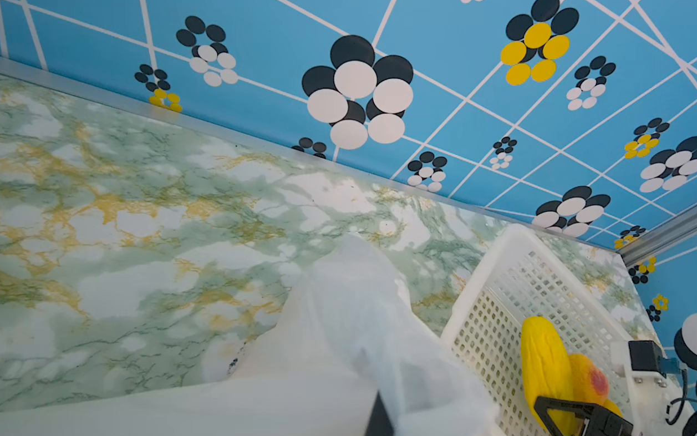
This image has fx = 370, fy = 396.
Input: Is the surface at x=505, y=42 less than 200 mm away from where the picture was taken?
Output: nope
Input: Where along the depth axis is the surface at x=308, y=23, counting from the camera, in mm?
Output: 415 mm
Input: i need the depth for the surface at x=443, y=291
In mm, please.
Output: 529 mm
